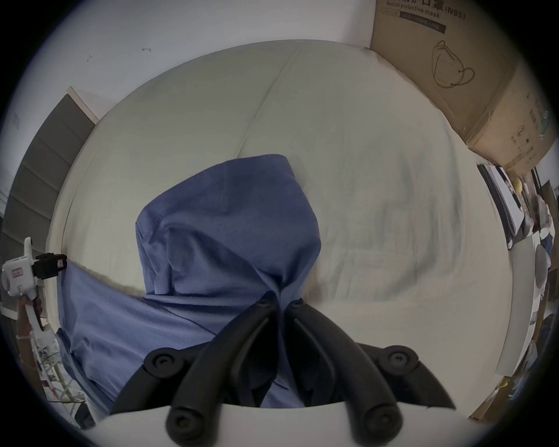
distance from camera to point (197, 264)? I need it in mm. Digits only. 125
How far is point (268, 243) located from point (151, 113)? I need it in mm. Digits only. 375
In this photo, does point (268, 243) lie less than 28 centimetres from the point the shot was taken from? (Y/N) Y
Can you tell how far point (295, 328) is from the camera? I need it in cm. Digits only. 7.0
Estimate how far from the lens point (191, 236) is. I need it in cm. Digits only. 13.1
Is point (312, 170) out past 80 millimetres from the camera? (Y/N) Y
